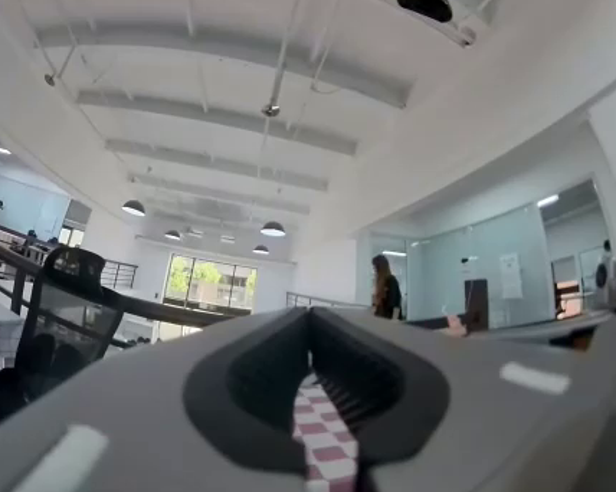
1. What's the depth to the spot at pixel [363, 154]? Answer in centimetres. No need to be exact.
I'd say 361 cm.
2. What's the depth to the spot at pixel [302, 52]? Answer in centimetres. No need to be exact.
I'd say 186 cm.
3. What's the depth to the spot at pixel [176, 66]? Answer in centimetres. No need to be exact.
I'd say 201 cm.
4. What's the depth to the spot at pixel [459, 170]? Answer in centimetres. No need to be exact.
I'd say 185 cm.
5. What's the depth to the spot at pixel [395, 143]? Answer in centimetres. No need to be exact.
I'd say 276 cm.
6. What's the depth to the spot at pixel [220, 276]? Answer in centimetres. No need to be exact.
I'd say 578 cm.
